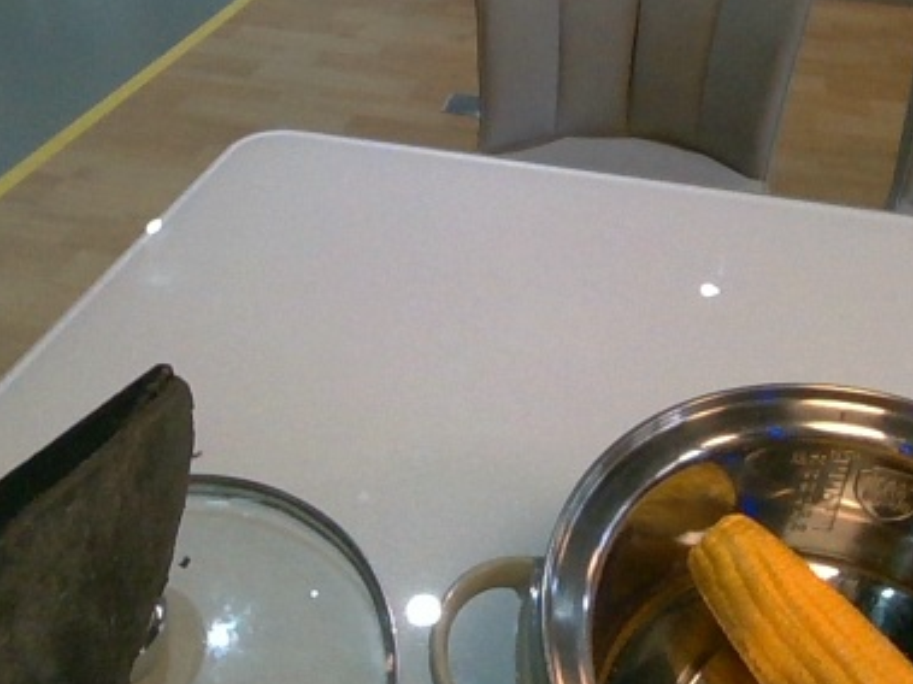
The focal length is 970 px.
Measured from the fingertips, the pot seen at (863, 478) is 33.5 centimeters away.
